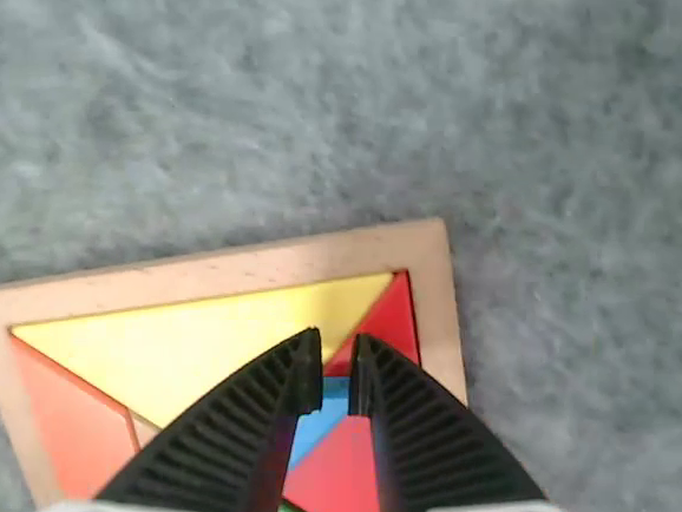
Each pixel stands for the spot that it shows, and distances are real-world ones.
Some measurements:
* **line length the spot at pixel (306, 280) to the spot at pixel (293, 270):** 4 mm
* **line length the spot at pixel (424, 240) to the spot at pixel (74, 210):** 90 mm
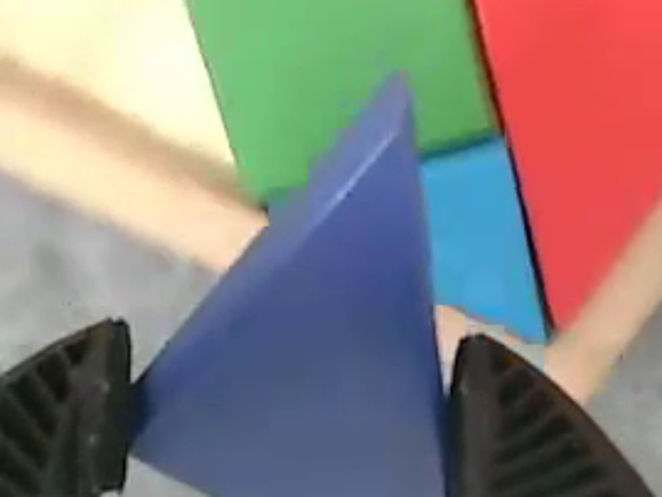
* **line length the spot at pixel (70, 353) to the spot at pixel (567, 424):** 51 mm
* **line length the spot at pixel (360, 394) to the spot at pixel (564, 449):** 24 mm
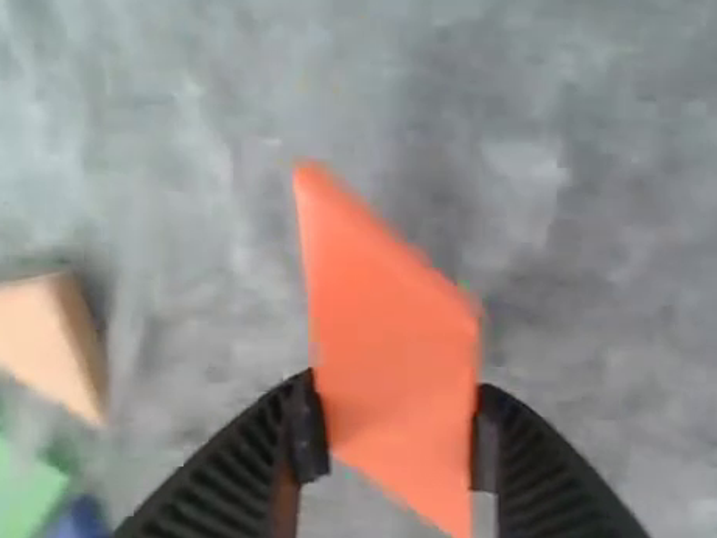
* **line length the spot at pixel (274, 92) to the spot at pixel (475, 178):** 37 mm
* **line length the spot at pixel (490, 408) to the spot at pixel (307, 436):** 30 mm
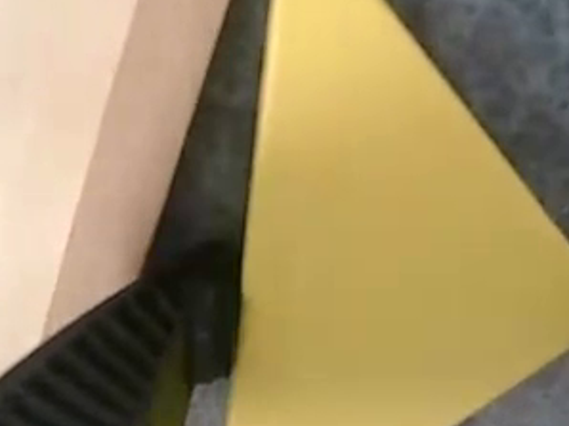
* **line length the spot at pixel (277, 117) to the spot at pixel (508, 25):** 31 mm
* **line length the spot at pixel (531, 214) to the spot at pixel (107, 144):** 54 mm
